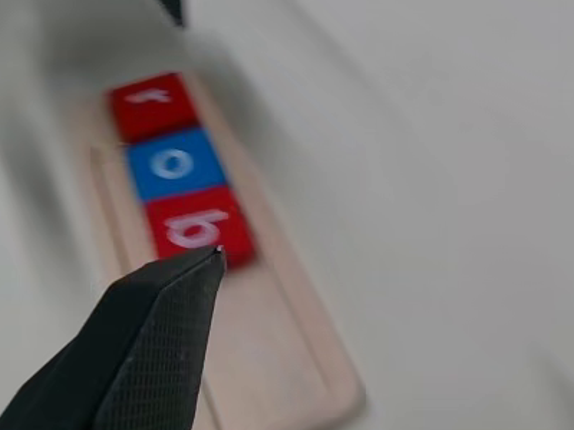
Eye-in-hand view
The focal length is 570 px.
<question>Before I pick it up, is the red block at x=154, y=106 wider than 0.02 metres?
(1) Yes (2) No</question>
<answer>(1) Yes</answer>
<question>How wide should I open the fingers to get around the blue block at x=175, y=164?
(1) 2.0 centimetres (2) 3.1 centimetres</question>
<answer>(2) 3.1 centimetres</answer>
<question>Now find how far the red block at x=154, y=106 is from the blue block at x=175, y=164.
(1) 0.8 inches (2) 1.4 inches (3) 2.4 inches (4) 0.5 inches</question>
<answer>(2) 1.4 inches</answer>
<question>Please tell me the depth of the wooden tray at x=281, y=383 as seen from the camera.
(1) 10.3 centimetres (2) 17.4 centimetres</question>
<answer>(2) 17.4 centimetres</answer>
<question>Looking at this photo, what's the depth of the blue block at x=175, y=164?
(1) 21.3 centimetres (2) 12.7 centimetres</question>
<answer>(1) 21.3 centimetres</answer>
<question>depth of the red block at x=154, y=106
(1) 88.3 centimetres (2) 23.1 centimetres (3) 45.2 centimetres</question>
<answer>(2) 23.1 centimetres</answer>
